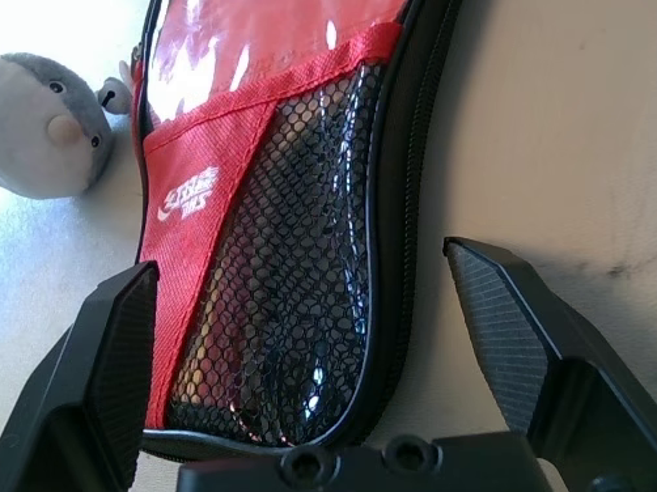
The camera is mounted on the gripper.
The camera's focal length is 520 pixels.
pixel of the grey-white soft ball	<35, 123>
